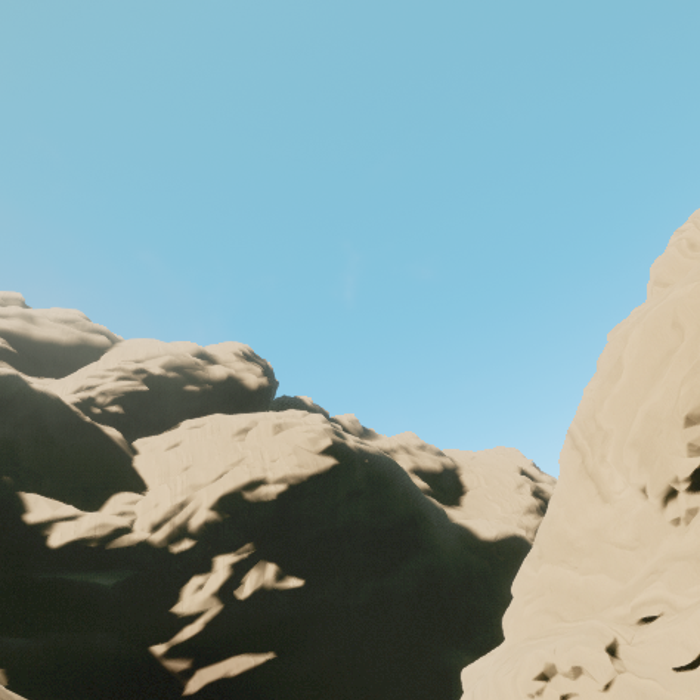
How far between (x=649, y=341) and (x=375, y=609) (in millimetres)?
38127

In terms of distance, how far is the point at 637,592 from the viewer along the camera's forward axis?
18.3 meters

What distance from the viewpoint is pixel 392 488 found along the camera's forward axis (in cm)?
5757

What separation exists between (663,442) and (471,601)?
45001 mm

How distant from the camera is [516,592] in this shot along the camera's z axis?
24.3 m

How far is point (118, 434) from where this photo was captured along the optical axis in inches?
2193

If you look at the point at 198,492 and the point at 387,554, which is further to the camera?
the point at 387,554

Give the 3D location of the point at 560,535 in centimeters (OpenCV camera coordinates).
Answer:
(1141, 1011, 2376)

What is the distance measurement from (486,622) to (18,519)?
4964cm

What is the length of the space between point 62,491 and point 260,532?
817 inches

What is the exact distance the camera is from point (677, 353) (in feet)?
68.9

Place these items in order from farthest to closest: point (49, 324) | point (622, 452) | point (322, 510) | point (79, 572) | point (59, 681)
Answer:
point (49, 324)
point (322, 510)
point (79, 572)
point (59, 681)
point (622, 452)

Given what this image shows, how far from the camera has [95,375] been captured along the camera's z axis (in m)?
64.5

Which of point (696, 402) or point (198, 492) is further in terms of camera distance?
point (198, 492)

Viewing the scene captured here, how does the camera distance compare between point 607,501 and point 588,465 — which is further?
point 588,465

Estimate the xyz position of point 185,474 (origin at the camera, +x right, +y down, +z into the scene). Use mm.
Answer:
(-16567, 12987, 48755)

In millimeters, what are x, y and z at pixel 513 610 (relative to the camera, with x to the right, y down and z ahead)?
(8921, 14329, 23803)

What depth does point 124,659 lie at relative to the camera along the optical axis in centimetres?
3344

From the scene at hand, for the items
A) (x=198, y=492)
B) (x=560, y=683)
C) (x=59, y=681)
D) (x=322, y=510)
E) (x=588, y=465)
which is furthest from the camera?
(x=322, y=510)

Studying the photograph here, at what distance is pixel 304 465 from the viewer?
4945 centimetres

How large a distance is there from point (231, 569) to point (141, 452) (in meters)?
19.8

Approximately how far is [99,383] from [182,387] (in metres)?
9.90

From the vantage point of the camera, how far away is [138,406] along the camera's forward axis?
6323cm
